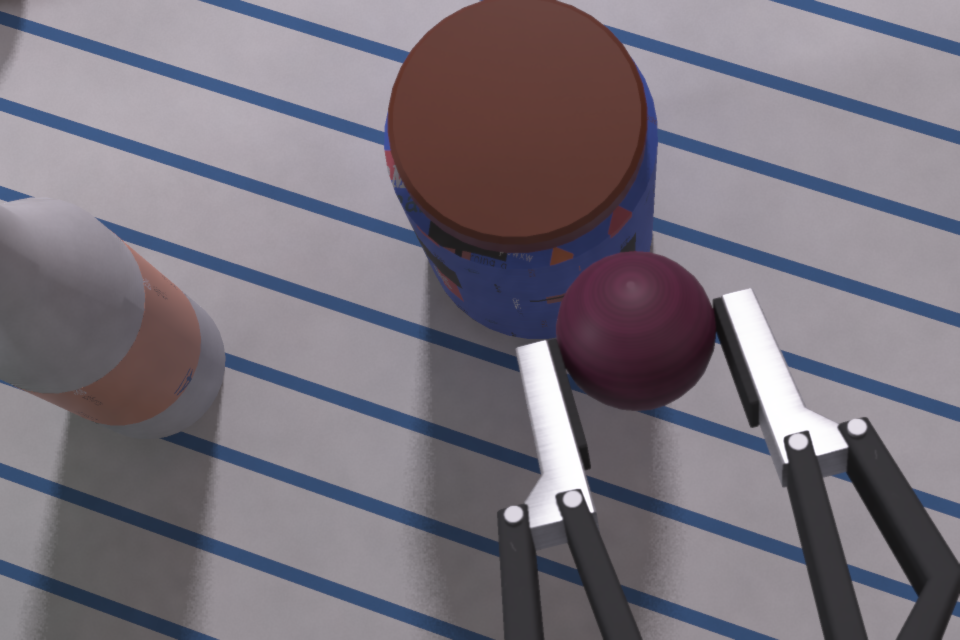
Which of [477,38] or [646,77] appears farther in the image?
[646,77]

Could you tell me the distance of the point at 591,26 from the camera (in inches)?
21.06

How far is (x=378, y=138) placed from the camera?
68.6cm

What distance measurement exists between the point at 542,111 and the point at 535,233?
39 mm

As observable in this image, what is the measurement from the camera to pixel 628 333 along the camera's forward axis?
43.8 cm

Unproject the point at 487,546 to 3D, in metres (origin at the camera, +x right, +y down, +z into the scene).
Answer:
(0.003, 0.086, 0.650)

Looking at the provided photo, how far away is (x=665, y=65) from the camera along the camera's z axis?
682mm

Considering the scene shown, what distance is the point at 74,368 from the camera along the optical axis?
21.04 inches

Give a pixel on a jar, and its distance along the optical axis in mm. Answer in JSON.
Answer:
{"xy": [521, 156], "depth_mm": 529}

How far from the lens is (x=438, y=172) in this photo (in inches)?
20.86

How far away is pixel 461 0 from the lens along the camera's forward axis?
0.695 m

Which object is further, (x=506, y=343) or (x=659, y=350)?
(x=506, y=343)

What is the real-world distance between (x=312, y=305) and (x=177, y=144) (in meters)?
0.088

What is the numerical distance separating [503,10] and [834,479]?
0.228m

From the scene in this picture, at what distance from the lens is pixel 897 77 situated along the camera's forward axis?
26.50 inches

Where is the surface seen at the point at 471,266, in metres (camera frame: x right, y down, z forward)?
(-0.003, -0.017, 0.553)

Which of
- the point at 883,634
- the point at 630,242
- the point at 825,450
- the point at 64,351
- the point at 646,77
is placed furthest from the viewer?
the point at 646,77

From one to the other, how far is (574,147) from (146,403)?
18.9cm
